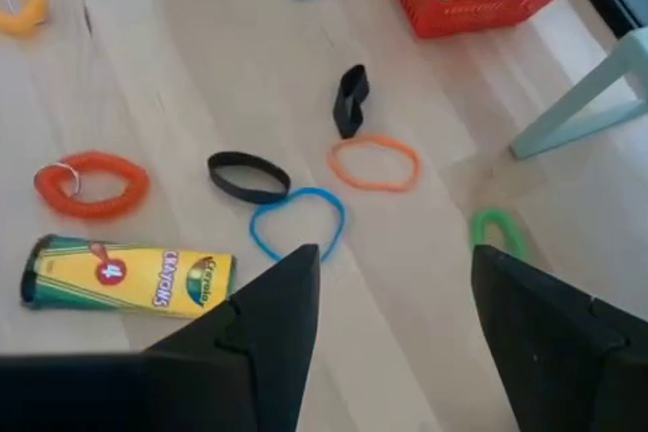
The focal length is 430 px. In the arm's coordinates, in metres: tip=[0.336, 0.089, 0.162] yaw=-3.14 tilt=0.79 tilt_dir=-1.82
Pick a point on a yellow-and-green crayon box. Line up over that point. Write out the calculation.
Yellow-and-green crayon box: pixel (84, 274)
Spot straight below the gripper: (310, 327)
Gap right in the image ≈ -0.126 m
Gap up in the image ≈ 0.021 m
Image right, in the arm's axes = (cos(yaw), sin(yaw)) = (cos(-3.14), sin(-3.14)) = (-1.000, -0.002)
Image up, in the arm's axes = (-sin(yaw), cos(yaw)) = (0.002, -1.000)
Move = gap right * image right + gap up * image up = -0.126 * (-1.000, -0.002) + 0.021 * (0.002, -1.000) = (0.126, -0.021) m
Goal = tip + move = (0.336, 0.089) + (0.126, -0.021) = (0.462, 0.068) m
Distance to move = sqrt(0.126^2 + (-0.021)^2) = 0.128 m
Lined up before moving (within 0.02 m)? 0.128 >= 0.02, so no
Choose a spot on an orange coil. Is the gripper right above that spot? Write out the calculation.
Orange coil: pixel (87, 161)
Spot straight below the gripper: (310, 327)
Gap right in the image ≈ -0.144 m
Gap up in the image ≈ 0.092 m
Image right, in the arm's axes = (cos(yaw), sin(yaw)) = (cos(-3.14), sin(-3.14)) = (-1.000, -0.002)
Image up, in the arm's axes = (-sin(yaw), cos(yaw)) = (0.002, -1.000)
Move = gap right * image right + gap up * image up = -0.144 * (-1.000, -0.002) + 0.092 * (0.002, -1.000) = (0.144, -0.092) m
Goal = tip + move = (0.336, 0.089) + (0.144, -0.092) = (0.480, -0.003) m
Distance to move = sqrt(0.144^2 + (-0.092)^2) = 0.171 m
Lined up (within 0.02 m)? 0.171 >= 0.02, so no
